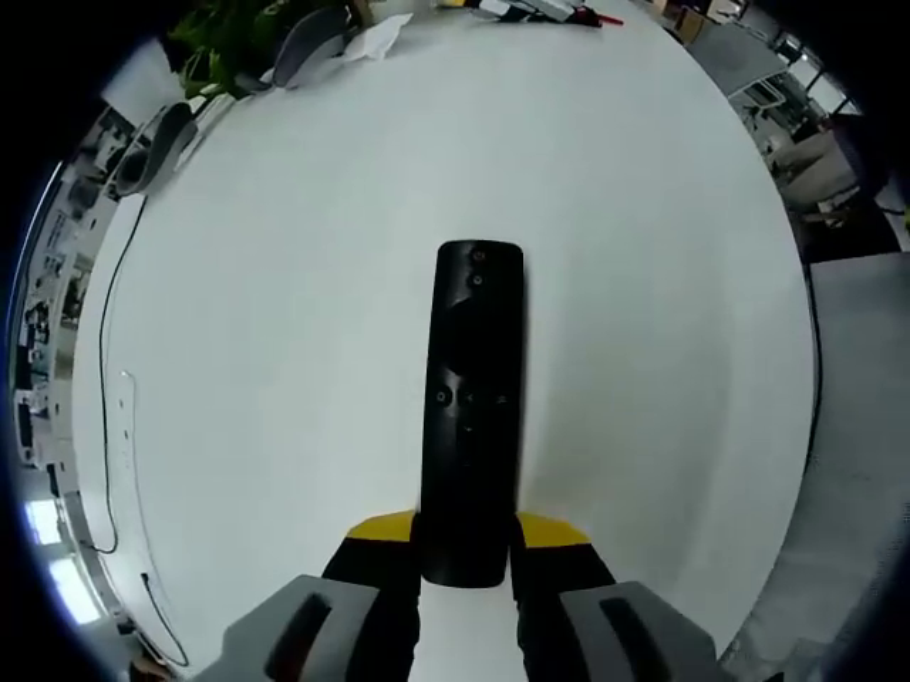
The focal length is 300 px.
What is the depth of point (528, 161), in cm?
14.1
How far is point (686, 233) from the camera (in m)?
0.132
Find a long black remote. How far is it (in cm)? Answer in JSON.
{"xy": [475, 363], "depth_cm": 11.2}
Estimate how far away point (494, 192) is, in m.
0.139
